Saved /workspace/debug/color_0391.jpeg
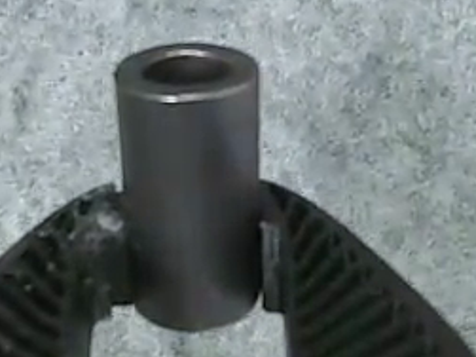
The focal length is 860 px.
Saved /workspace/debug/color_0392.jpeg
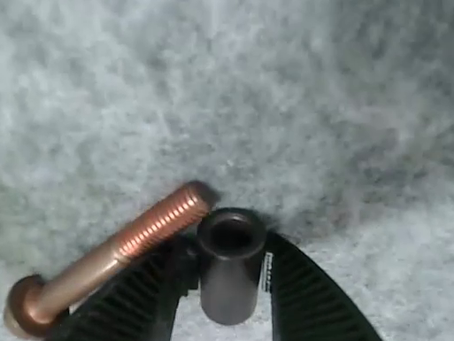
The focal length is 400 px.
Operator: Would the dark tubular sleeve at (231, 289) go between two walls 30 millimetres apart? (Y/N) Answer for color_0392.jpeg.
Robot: Y
